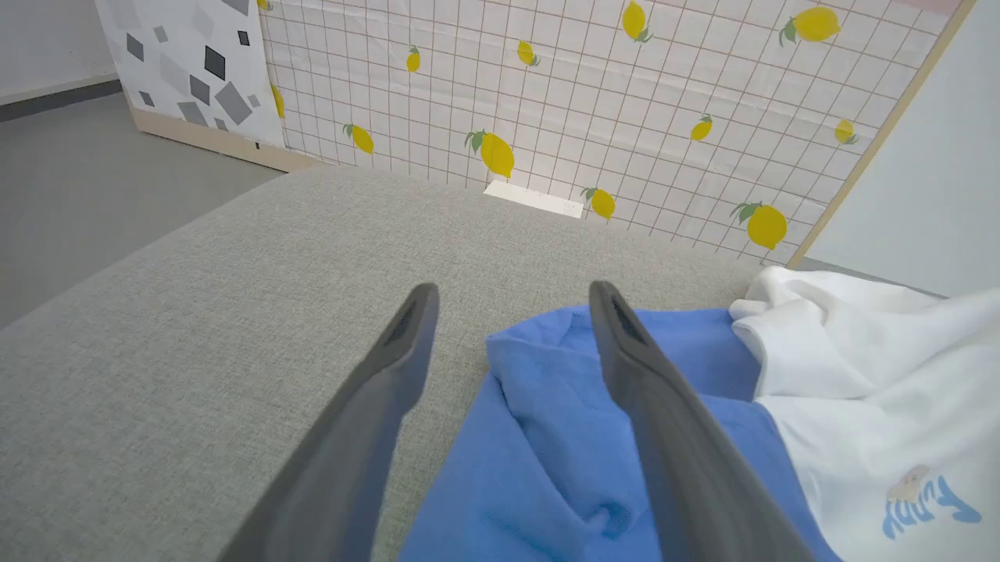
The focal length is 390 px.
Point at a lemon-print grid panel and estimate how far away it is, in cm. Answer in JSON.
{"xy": [585, 102], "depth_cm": 71.8}
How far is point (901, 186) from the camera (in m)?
0.784
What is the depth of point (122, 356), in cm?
17.5
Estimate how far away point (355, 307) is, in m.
0.217
